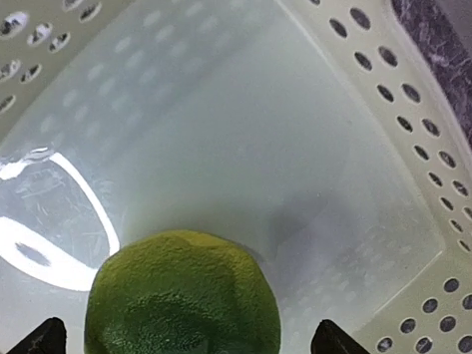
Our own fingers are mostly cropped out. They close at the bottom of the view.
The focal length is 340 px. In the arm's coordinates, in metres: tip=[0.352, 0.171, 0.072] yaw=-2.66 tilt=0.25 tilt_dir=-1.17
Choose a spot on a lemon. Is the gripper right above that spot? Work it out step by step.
Lemon: pixel (183, 324)
Where the gripper would land: (189, 341)
Error right in the image ≈ -0.001 m
Error up in the image ≈ 0.006 m
Image right, in the arm's axes = (cos(yaw), sin(yaw)) = (cos(-2.66), sin(-2.66)) = (-0.886, -0.463)
Image up, in the arm's axes = (-sin(yaw), cos(yaw)) = (0.463, -0.886)
Move = error right × image right + error up × image up = -0.001 × (-0.886, -0.463) + 0.006 × (0.463, -0.886) = (0.004, -0.005) m
Goal = tip + move = (0.352, 0.171) + (0.004, -0.005) = (0.356, 0.166) m
Distance to move = √(0.004² + (-0.005)²) = 0.006 m
Lined up (within 0.02 m)? 0.006 < 0.02, so yes
